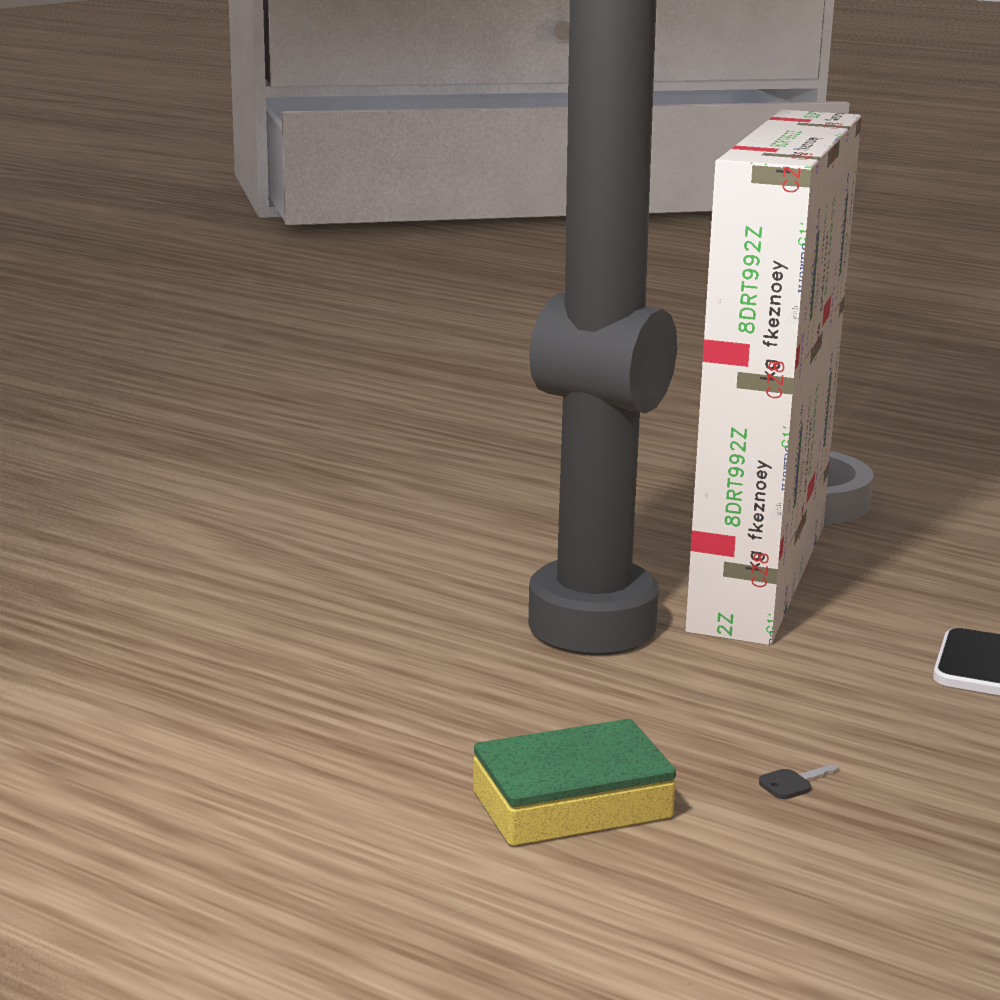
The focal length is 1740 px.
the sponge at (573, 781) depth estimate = 853 mm
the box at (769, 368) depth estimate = 1006 mm
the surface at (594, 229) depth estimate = 967 mm
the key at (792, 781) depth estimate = 908 mm
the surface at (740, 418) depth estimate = 1022 mm
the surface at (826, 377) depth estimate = 1150 mm
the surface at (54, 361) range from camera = 1596 mm
